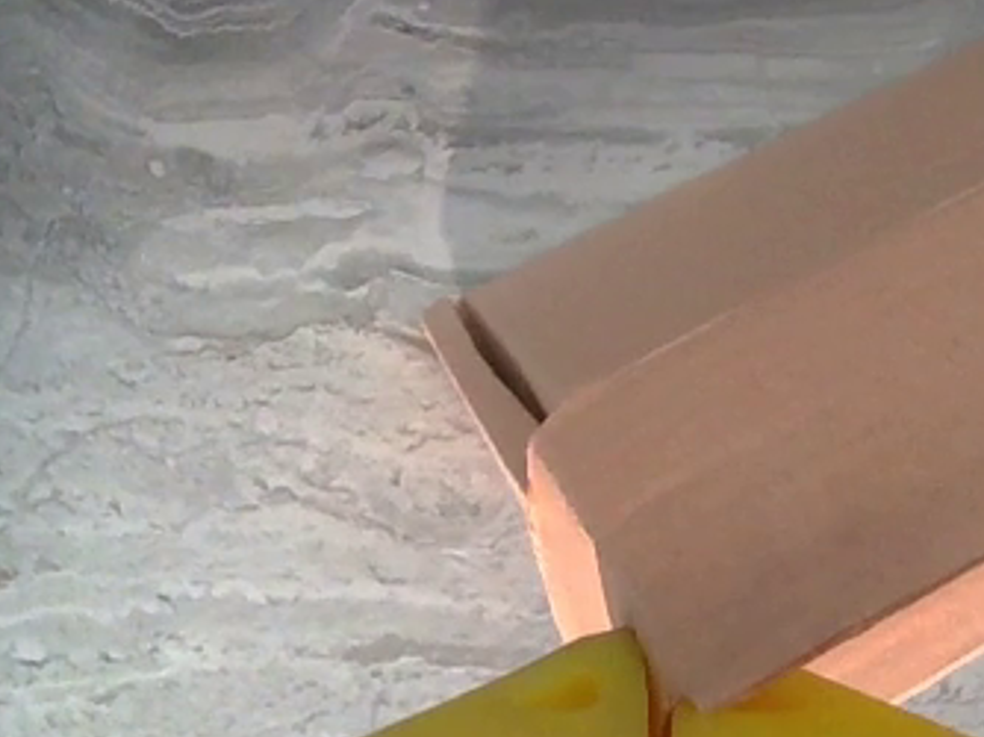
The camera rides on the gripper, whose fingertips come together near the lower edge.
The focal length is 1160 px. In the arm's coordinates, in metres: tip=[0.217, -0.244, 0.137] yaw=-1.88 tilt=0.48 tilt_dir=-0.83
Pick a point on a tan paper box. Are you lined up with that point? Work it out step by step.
Tan paper box: at (876, 390)
Spot straight below the gripper: (489, 437)
Offset right in the picture ≈ 0.020 m
Offset up in the picture ≈ 0.025 m
Picture right, in the arm's axes = (cos(yaw), sin(yaw)) = (cos(-1.88), sin(-1.88)) = (-0.304, -0.953)
Picture up, in the arm's axes = (-sin(yaw), cos(yaw)) = (0.953, -0.304)
Move = offset right × picture right + offset up × picture up = 0.020 × (-0.304, -0.953) + 0.025 × (0.953, -0.304) = (0.018, -0.027) m
Goal = tip + move = (0.217, -0.244) + (0.018, -0.027) = (0.235, -0.271) m
Distance to move = √(0.018² + (-0.027)²) = 0.032 m
Lined up (within 0.02 m)? 0.032 ≥ 0.02, so no
